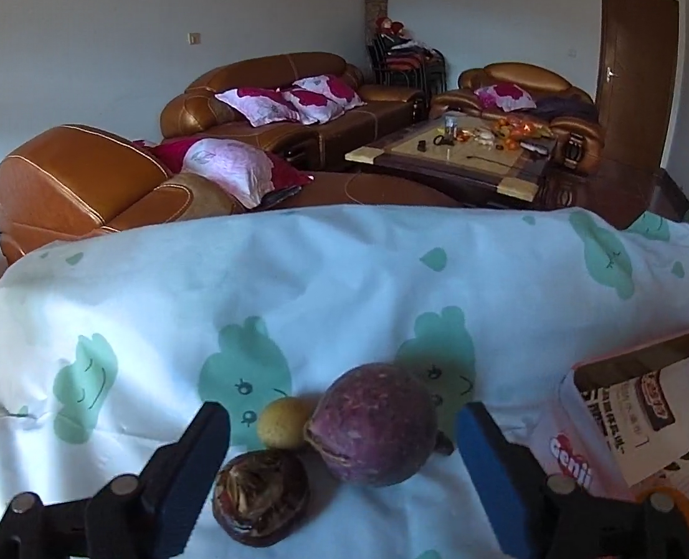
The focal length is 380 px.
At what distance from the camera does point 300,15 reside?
2858 millimetres

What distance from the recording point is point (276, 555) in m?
0.118

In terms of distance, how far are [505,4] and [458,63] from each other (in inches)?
36.54

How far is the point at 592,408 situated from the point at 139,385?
0.229 meters

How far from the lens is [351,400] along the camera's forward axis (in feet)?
0.432

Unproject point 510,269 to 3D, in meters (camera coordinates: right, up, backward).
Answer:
(0.084, 0.006, -0.181)

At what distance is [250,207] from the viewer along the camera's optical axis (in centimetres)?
108.6

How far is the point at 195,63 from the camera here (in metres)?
2.211

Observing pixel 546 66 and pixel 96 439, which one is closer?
pixel 96 439

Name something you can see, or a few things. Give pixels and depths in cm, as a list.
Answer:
- dark brown fruit (259, 495): 12.0 cm
- small yellow fruit (281, 422): 15.1 cm
- worktop (289, 282): 18.3 cm
- purple fruit (376, 424): 12.1 cm

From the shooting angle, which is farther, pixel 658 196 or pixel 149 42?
pixel 658 196

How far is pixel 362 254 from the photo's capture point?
184 millimetres

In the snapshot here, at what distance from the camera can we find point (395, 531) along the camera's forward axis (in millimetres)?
125

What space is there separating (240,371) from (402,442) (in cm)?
8.8

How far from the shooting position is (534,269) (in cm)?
18.0

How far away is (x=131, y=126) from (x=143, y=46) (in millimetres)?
540

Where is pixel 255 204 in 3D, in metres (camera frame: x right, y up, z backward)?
(-0.267, 0.227, -1.110)

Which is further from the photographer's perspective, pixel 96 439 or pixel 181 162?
pixel 181 162
